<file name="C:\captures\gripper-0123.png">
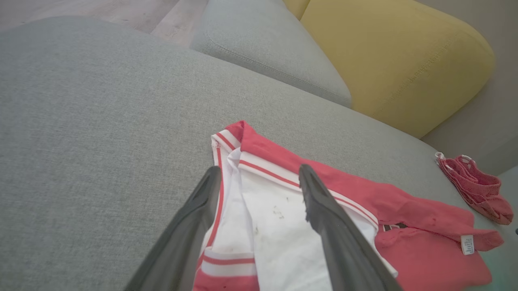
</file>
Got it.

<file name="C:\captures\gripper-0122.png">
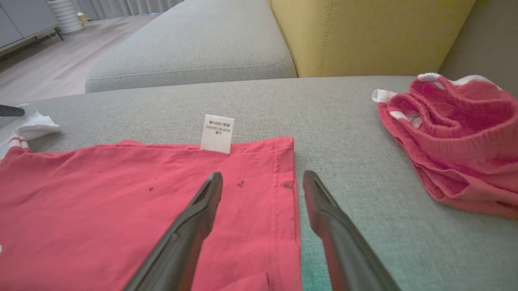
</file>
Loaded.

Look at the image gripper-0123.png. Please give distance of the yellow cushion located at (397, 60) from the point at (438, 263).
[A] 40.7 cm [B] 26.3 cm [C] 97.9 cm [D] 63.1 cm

D

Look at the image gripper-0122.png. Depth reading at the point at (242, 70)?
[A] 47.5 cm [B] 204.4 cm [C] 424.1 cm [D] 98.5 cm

A

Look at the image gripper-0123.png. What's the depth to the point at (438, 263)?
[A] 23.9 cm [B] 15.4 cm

A

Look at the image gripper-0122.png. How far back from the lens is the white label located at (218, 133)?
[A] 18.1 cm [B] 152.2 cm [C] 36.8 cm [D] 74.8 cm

A

